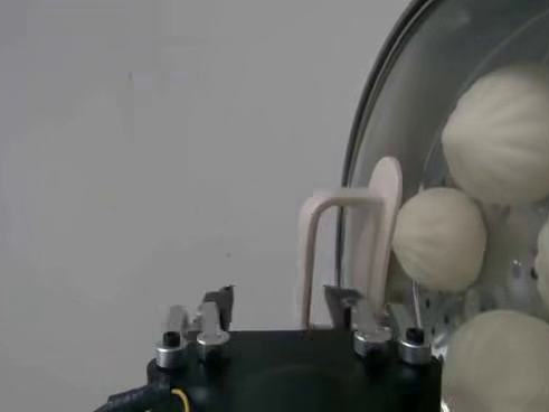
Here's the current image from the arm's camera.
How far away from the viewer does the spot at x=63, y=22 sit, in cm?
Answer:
45.6
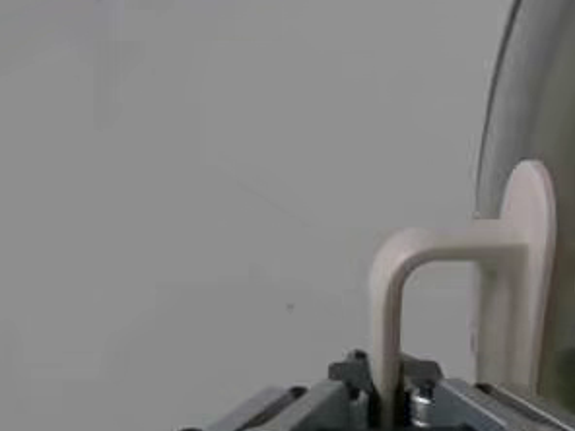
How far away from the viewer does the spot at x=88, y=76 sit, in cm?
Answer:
47.2
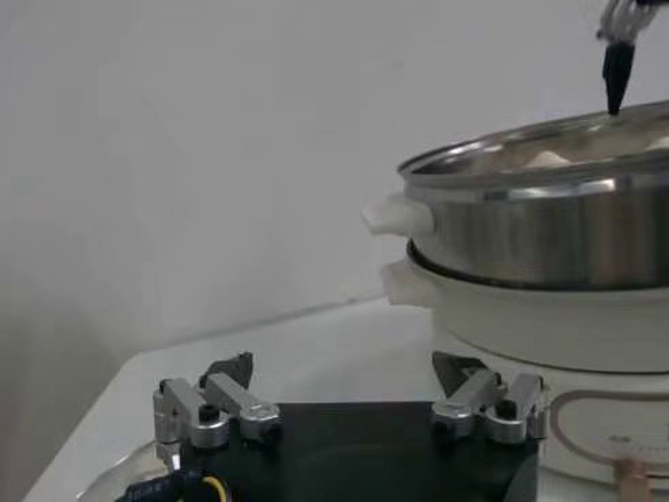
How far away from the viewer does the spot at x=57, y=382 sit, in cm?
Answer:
69.8
